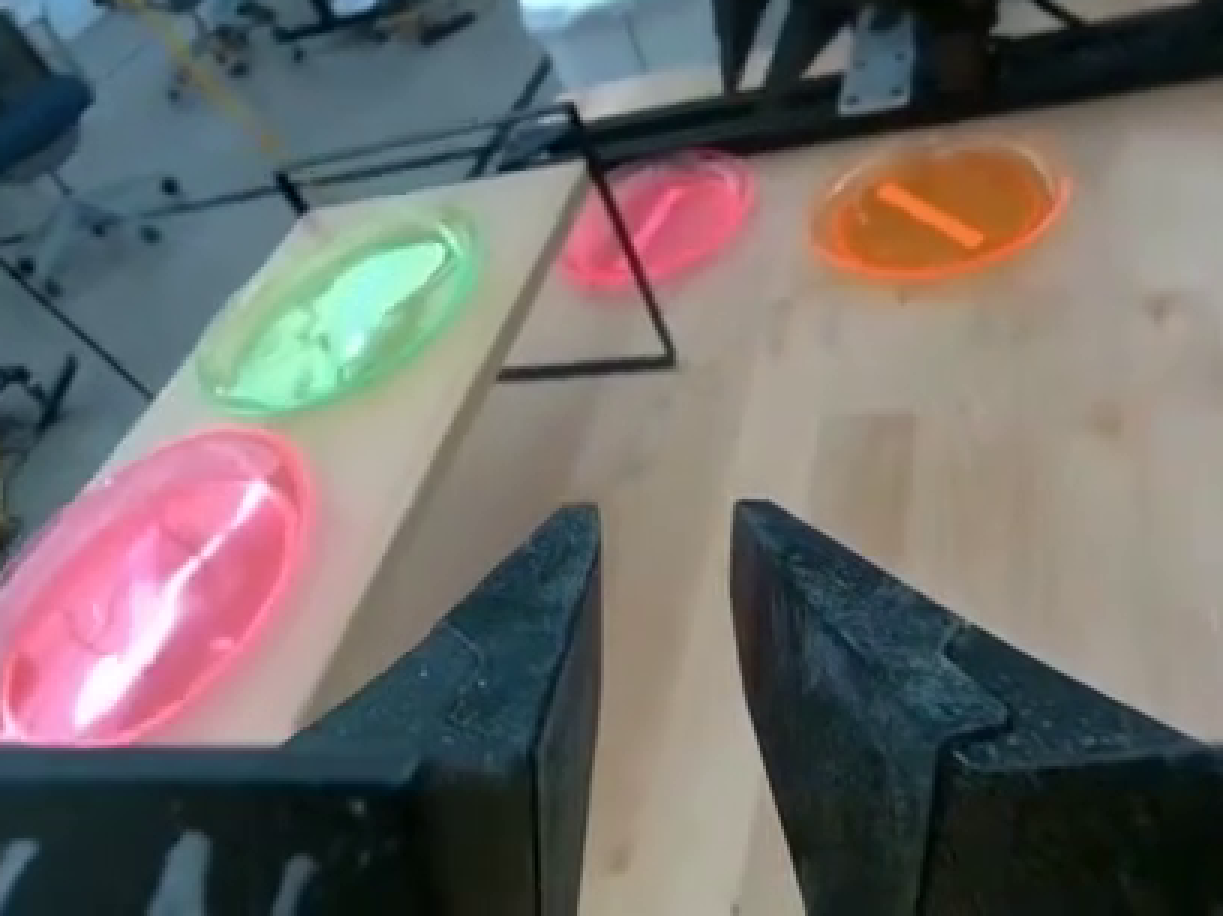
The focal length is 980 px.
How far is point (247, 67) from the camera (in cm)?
468.2
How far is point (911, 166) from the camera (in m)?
0.656
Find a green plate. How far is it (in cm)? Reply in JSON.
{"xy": [329, 325], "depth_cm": 47.4}
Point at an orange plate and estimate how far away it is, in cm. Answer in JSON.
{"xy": [945, 208], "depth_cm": 61.1}
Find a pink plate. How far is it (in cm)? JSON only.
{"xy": [115, 617], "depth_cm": 37.2}
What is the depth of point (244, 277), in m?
3.057
